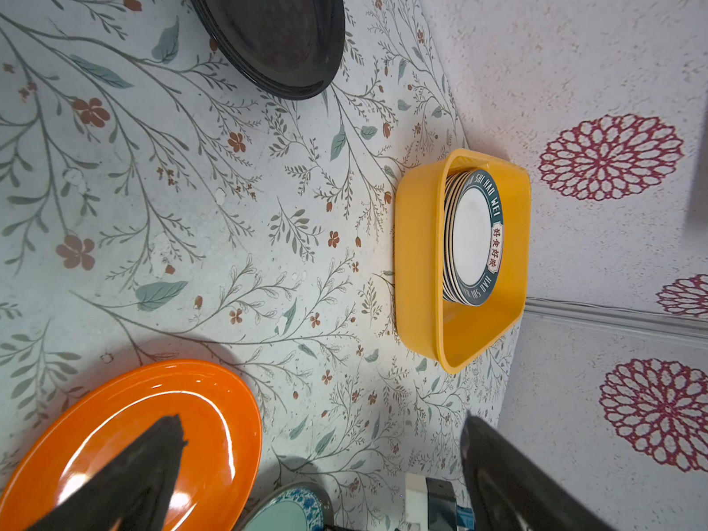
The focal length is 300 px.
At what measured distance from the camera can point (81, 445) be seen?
15.3cm

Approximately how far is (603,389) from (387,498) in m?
0.65

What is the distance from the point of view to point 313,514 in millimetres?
300

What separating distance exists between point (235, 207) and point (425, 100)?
1.072ft

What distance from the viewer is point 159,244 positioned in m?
0.18

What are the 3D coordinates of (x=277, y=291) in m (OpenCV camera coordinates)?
(-0.070, 0.022, 0.258)

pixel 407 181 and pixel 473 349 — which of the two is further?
pixel 473 349

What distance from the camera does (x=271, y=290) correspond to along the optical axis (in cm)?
25.2

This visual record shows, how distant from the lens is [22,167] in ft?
0.44

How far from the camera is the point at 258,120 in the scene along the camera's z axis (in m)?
0.23

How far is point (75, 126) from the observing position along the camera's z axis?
14.8 cm

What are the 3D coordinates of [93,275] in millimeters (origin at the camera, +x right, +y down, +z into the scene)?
(-154, 6, 158)

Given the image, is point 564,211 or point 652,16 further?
point 564,211

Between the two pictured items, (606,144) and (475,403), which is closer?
(606,144)

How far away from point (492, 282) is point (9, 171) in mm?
541

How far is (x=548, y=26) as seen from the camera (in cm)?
42.0

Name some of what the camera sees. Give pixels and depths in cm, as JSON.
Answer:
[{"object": "orange plate", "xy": [205, 427], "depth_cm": 21.0}, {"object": "yellow plastic bin", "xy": [417, 257], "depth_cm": 35.1}, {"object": "black plate", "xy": [279, 41], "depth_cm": 23.5}]

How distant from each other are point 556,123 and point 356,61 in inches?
14.95
